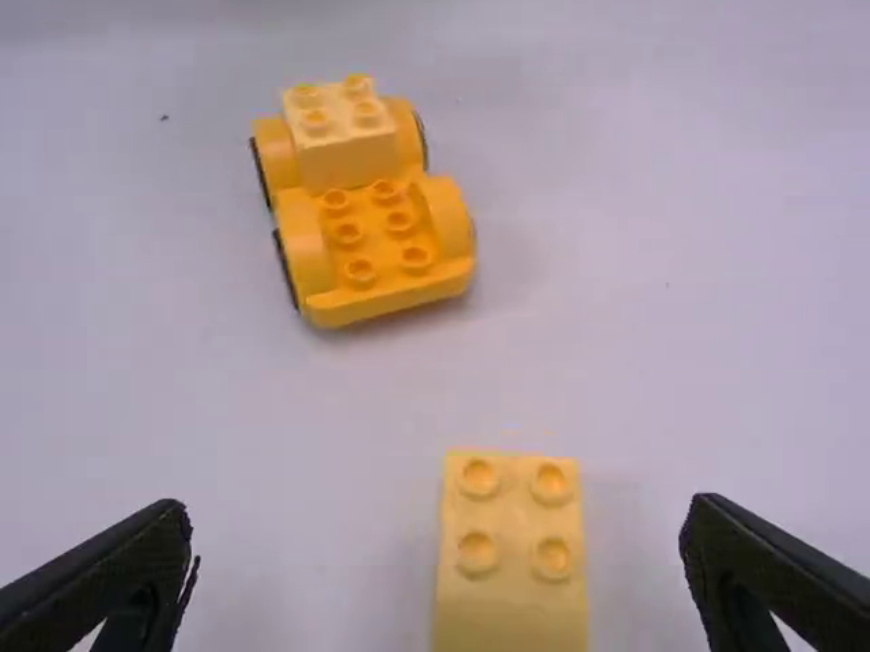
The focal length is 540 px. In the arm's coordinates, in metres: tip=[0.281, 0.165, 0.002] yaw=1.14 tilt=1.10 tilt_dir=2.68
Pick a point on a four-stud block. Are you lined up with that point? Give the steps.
Four-stud block: at (513, 571)
Going straight down, the gripper lands at: (437, 556)
Offset right in the image ≈ 0.016 m
Offset up in the image ≈ -0.003 m
Image right, in the arm's axes = (cos(yaw), sin(yaw)) = (cos(1.14), sin(1.14)) = (0.418, 0.909)
Image up, in the arm's axes = (-sin(yaw), cos(yaw)) = (-0.909, 0.418)
Move = offset right · image right + offset up · image up = 0.016 · (0.418, 0.909) + (-0.003) · (-0.909, 0.418) = (0.009, 0.013) m
Target = tip + move = (0.281, 0.165) + (0.009, 0.013) = (0.290, 0.178) m
Length of the move = √(0.009² + 0.013²) = 0.016 m
Lined up (within 0.02 m)? 0.016 < 0.02, so yes
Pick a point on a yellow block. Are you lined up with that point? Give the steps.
Yellow block: at (339, 132)
Going straight down, the gripper lands at: (437, 556)
Offset right in the image ≈ -0.031 m
Offset up in the image ≈ 0.125 m
Image right, in the arm's axes = (cos(yaw), sin(yaw)) = (cos(1.14), sin(1.14)) = (0.418, 0.909)
Image up, in the arm's axes = (-sin(yaw), cos(yaw)) = (-0.909, 0.418)
Move = offset right · image right + offset up · image up = -0.031 · (0.418, 0.909) + 0.125 · (-0.909, 0.418) = (-0.127, 0.024) m
Target = tip + move = (0.281, 0.165) + (-0.127, 0.024) = (0.154, 0.189) m
Length of the move = √((-0.127)² + 0.024²) = 0.129 m
Lined up (within 0.02 m)? 0.129 ≥ 0.02, so no
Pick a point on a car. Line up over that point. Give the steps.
Car: at (388, 251)
Going straight down, the gripper lands at: (437, 556)
Offset right in the image ≈ -0.015 m
Offset up in the image ≈ 0.090 m
Image right, in the arm's axes = (cos(yaw), sin(yaw)) = (cos(1.14), sin(1.14)) = (0.418, 0.909)
Image up, in the arm's axes = (-sin(yaw), cos(yaw)) = (-0.909, 0.418)
Move = offset right · image right + offset up · image up = -0.015 · (0.418, 0.909) + 0.090 · (-0.909, 0.418) = (-0.088, 0.024) m
Target = tip + move = (0.281, 0.165) + (-0.088, 0.024) = (0.193, 0.189) m
Length of the move = √((-0.088)² + 0.024²) = 0.091 m
Lined up before the move (within 0.02 m)? 0.091 ≥ 0.02, so no
